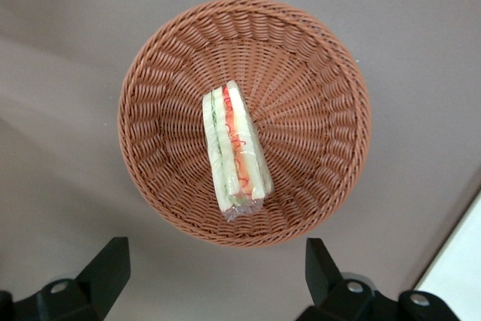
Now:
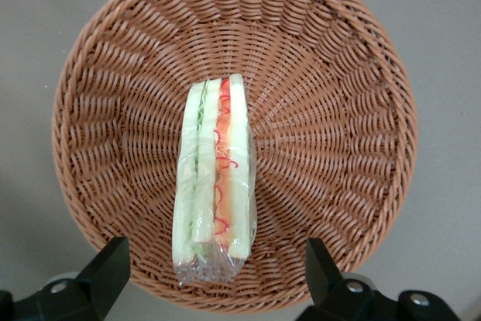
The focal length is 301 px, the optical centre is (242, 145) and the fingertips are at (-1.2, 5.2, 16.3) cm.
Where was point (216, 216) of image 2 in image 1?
[239, 177]
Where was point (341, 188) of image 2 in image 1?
[329, 140]
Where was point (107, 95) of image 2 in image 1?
[149, 119]
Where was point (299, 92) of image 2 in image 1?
[278, 80]
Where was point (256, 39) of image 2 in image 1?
[238, 51]
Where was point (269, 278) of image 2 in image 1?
[292, 215]
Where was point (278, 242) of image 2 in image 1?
[294, 190]
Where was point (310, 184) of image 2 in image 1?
[305, 142]
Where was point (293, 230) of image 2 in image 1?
[302, 179]
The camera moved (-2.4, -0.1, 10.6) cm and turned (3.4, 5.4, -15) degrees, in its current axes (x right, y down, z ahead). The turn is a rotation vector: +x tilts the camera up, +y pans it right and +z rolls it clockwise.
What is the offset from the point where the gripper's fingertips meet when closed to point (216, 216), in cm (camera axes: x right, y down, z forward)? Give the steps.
In image 1: (239, 177)
Lens distortion: small
Corrected for the turn = (239, 177) rotated by (-3.4, -5.4, 15) degrees = (200, 190)
Parallax in y = 190 - 216 = -26 px
Pixels from centre = 190 - 145 = 45 px
Depth = (focal length × move down - pixels from centre × move ahead) / parallax = (301 × (-0.1) - 45 × 10.6) / (-26) = (-30.1 - 477) / (-26) = -507.1 / (-26) = 19.5 cm
Right of the camera = (x - centre x) × depth / focal length = (216 - 242) × 19.5 / 301 = -1.7 cm
Down from the camera = (y - centre y) × depth / focal length = (216 - 145) × 19.5 / 301 = 4.6 cm
Offset = (right, down, depth) - fingertips = (-1.7, 4.6, 19.5) - (-1.2, 5.2, 16.3) = (-0.5, -0.6, 3.2) cm
Between the fingers? no
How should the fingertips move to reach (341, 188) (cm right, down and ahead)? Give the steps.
In image 1: (329, 140)
Lens distortion: small
Corrected for the turn = (329, 140) rotated by (-3.4, -5.4, 15) degrees = (296, 176)
Parallax in x = 296 - 341 = -45 px
Pixels from centre = 296 - 242 = 54 px
Depth = (focal length × move right - pixels from centre × move ahead) / parallax = (301 × (-2.4) - 54 × 10.6) / (-45) = (-722.4 - 572.4) / (-45) = -1294.8 / (-45) = 28.8 cm
Right of the camera = (x - centre x) × depth / focal length = (341 - 242) × 28.8 / 301 = 9.5 cm
Down from the camera = (y - centre y) × depth / focal length = (188 - 145) × 28.8 / 301 = 4.1 cm
Offset = (right, down, depth) - fingertips = (9.5, 4.1, 28.8) - (-1.2, 5.2, 16.3) = (10.7, -1.1, 12.5) cm
Between the fingers? no
